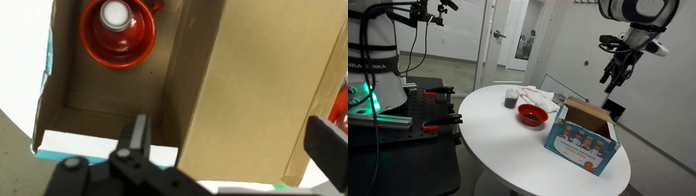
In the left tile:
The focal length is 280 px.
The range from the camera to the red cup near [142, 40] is 0.381 meters.
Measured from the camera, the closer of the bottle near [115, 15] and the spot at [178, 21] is the bottle near [115, 15].
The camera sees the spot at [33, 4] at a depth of 0.390 meters.
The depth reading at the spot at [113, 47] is 0.391 meters.
